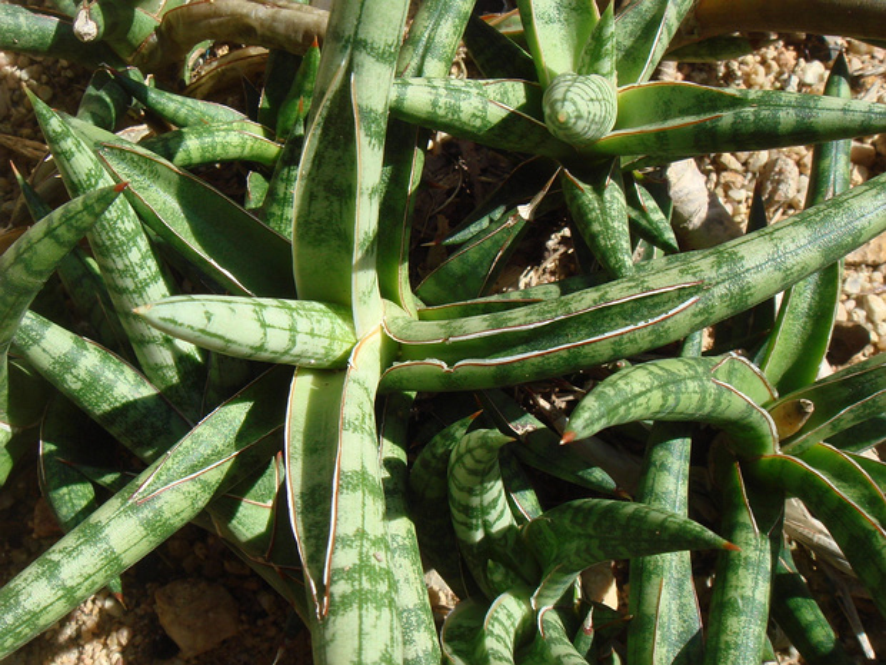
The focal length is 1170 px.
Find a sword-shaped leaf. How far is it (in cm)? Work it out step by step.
Location: (820, 286)
Opposite edges: (786, 392), (843, 57)
Size in pixels = √((843 − 786)² + (392 − 57)²) = 340 px
Actual size ≈ 18.5 cm
Distance = focal length × actual size ÷ size in pixels = 1170 × 18.5 ÷ 340 = 63.7 cm
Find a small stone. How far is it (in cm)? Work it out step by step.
Location: (196, 615)
Opposite edges: (155, 595), (236, 632)
Size in pixels = √((236 − 155)² + (632 − 595)²) = 89 px
Actual size ≈ 5.1 cm
Distance = focal length × actual size ÷ size in pixels = 1170 × 5.1 ÷ 89 = 67.0 cm
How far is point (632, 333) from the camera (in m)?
0.52
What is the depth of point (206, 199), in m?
0.56
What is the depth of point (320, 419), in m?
0.53
